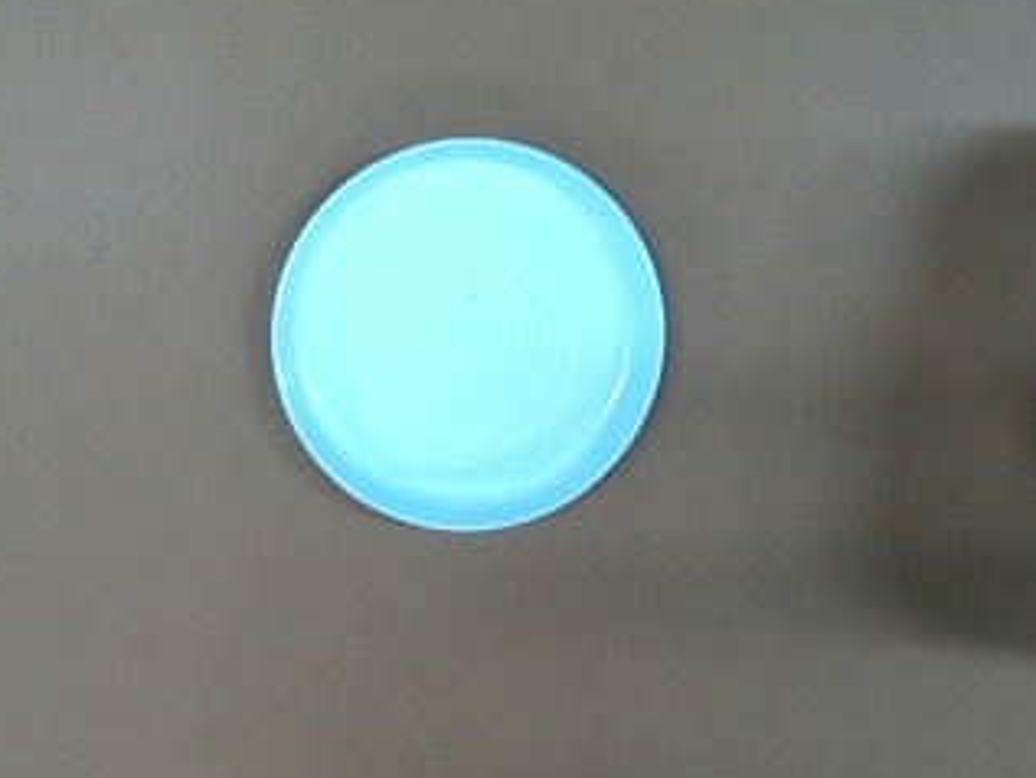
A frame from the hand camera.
How wide should I open the fingers to get around the light blue plate at (465, 305)? Tell me briefly. -> The light blue plate at (465, 305): about 185 millimeters.
